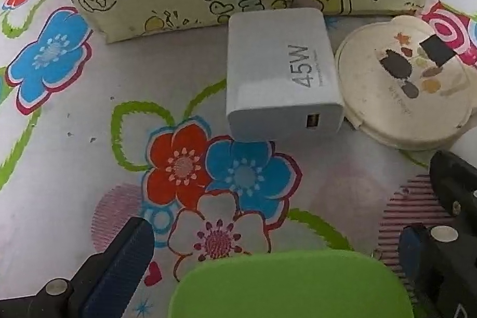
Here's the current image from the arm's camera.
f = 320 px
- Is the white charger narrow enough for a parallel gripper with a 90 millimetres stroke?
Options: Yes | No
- Yes
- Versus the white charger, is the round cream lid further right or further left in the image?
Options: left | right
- right
